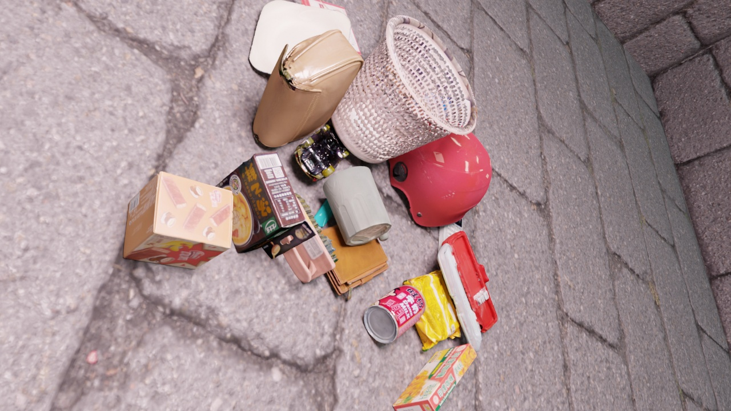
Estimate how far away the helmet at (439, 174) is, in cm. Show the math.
Opposite edges: (392, 187), (484, 148)
Actual span ≈ 19.8 cm
Span in pixels = sqrt((484 - 392)^2 + (187 - 148)^2) = 100 px
Focal length ≈ 520 px
Distance = focal length * actual span / span in pixels = 520 * 19.8 / 100 = 103.0 cm
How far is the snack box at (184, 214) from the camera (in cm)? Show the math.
Opposite edges: (125, 221), (232, 222)
Actual span ≈ 12.9 cm
Span in pixels = sqrt((232 - 125)^2 + (222 - 221)^2) = 107 px
Distance = focal length * actual span / span in pixels = 520 * 12.9 / 107 = 62.7 cm
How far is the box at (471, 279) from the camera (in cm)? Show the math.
Opposite edges: (440, 228), (481, 342)
Actual span ≈ 23.1 cm
Span in pixels = sqrt((481 - 440)^2 + (342 - 228)^2) = 121 px
Distance = focal length * actual span / span in pixels = 520 * 23.1 / 121 = 99.3 cm
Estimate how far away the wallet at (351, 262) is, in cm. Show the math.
Opposite edges: (336, 225), (336, 295)
Actual span ≈ 11.4 cm
Span in pixels = 295 - 225 = 70 px
Distance = focal length * actual span / span in pixels = 520 * 11.4 / 70 = 84.7 cm
